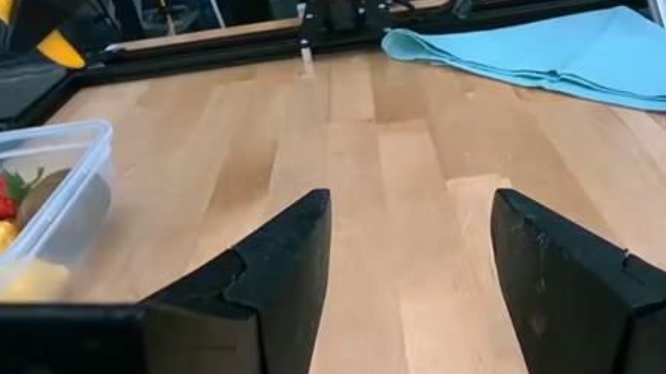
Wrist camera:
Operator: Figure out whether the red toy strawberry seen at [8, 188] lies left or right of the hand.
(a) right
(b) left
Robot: (b) left
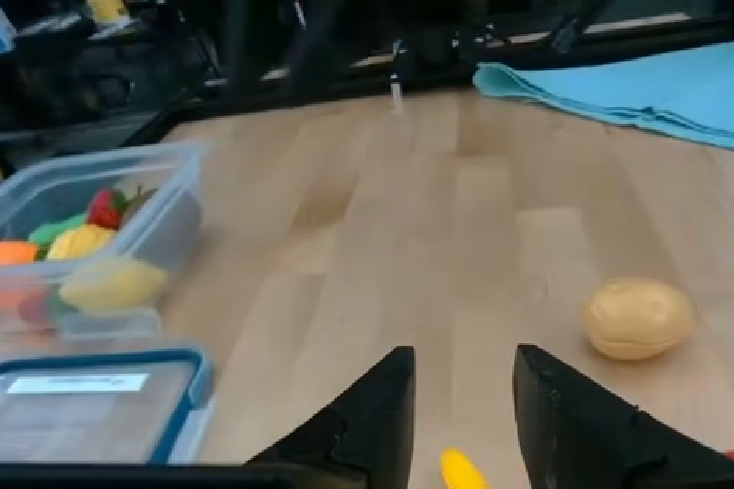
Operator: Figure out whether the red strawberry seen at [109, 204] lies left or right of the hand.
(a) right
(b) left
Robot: (b) left
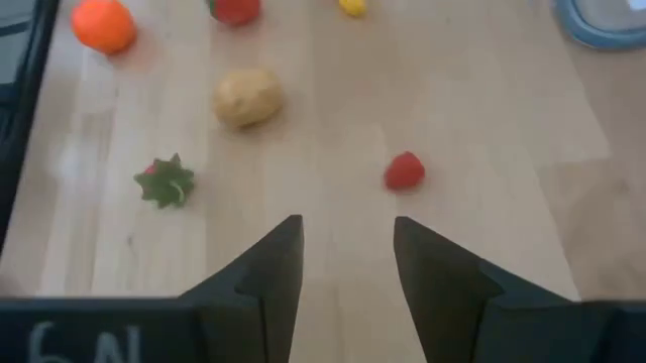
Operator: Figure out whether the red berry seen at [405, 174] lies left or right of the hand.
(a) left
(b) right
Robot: (b) right
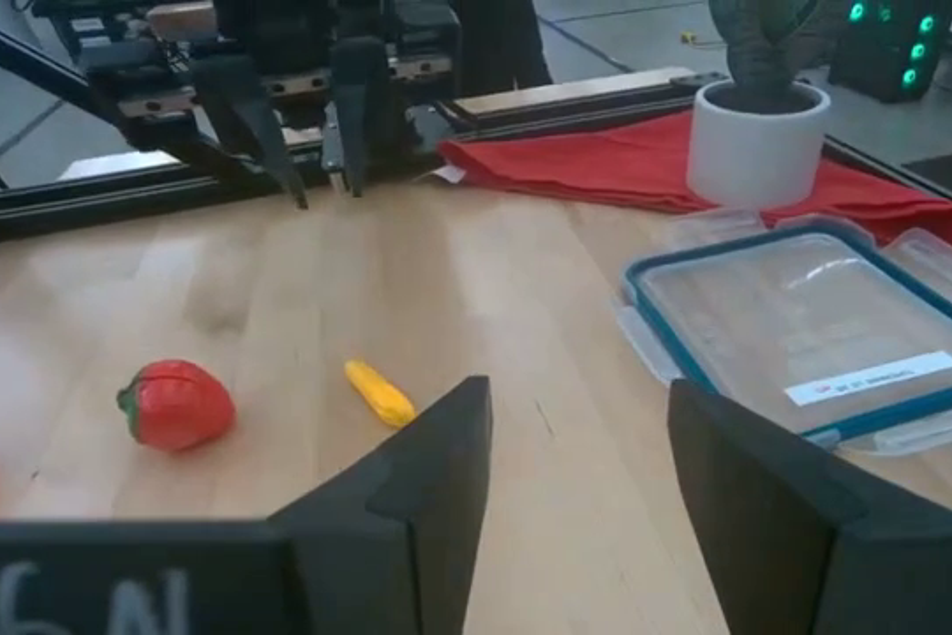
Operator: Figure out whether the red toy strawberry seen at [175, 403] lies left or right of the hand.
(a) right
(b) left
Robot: (b) left
